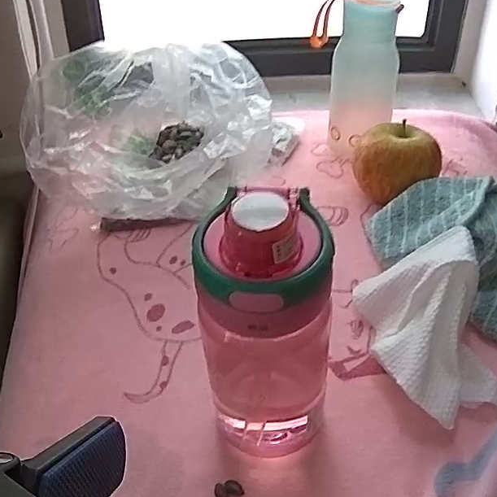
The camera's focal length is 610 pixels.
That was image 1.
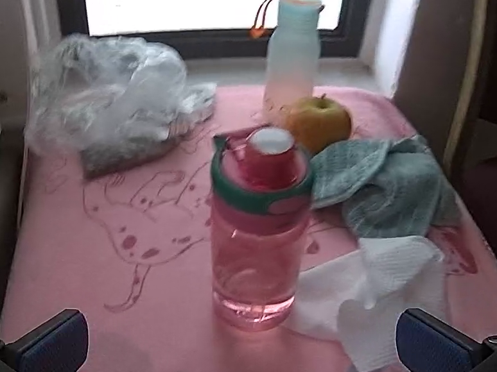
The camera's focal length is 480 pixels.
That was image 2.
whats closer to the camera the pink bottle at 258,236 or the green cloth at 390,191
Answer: The pink bottle.
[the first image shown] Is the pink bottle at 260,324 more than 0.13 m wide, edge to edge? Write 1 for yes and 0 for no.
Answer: 0
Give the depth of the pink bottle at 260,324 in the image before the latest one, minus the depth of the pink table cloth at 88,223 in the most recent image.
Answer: -0.197 m.
